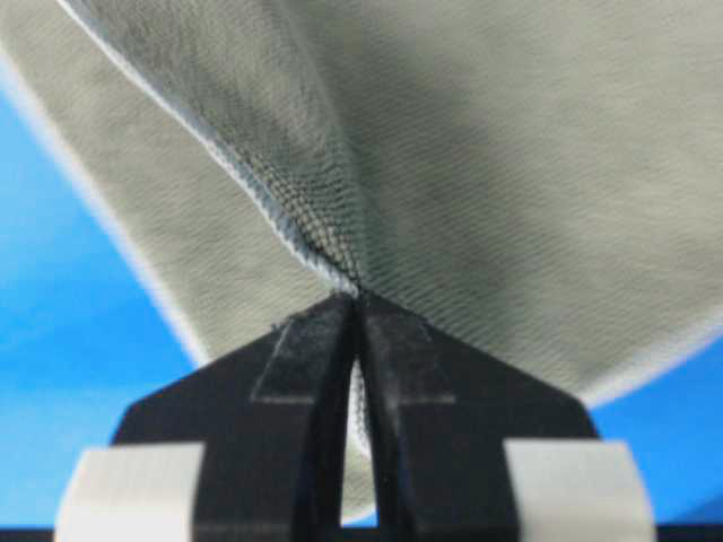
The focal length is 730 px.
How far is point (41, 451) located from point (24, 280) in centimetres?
6.6

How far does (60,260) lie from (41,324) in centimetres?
2.6

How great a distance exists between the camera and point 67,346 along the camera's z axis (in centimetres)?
27.3

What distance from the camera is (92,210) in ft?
0.864

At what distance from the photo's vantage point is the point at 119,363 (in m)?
0.272

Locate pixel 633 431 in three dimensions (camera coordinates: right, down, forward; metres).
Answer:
(0.095, 0.052, 0.252)

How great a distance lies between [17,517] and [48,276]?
0.098 metres

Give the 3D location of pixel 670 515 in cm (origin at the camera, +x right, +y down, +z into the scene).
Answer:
(10.9, 8.1, 25.5)

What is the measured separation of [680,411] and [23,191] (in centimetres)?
24.3

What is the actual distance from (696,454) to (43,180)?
0.813 feet

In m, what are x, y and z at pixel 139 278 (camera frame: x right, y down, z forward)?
(-0.079, -0.001, 0.267)

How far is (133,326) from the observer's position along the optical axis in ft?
0.882

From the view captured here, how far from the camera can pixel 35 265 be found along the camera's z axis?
10.69 inches

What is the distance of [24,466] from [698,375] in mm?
249

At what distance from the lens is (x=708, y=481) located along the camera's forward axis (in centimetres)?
25.1

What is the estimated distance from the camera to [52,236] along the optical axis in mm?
268

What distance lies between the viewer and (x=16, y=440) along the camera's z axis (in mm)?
282

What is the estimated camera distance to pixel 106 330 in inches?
10.66
